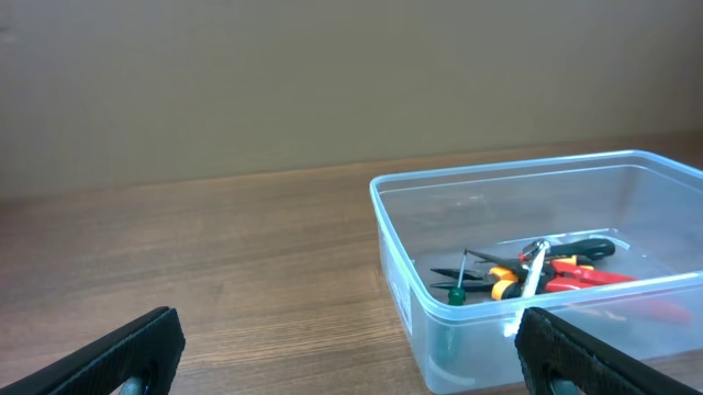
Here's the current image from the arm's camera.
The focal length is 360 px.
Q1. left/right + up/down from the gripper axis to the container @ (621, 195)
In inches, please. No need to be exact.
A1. Right by 12 inches; down by 4 inches

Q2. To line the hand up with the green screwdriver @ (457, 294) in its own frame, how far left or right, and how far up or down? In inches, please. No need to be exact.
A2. Right by 4 inches; down by 6 inches

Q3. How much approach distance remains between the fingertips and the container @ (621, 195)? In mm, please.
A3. 289 millimeters

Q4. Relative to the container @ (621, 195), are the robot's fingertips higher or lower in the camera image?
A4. Lower

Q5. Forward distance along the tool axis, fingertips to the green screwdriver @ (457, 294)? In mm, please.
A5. 175 millimeters

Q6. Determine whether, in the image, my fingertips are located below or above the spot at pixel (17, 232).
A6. Below

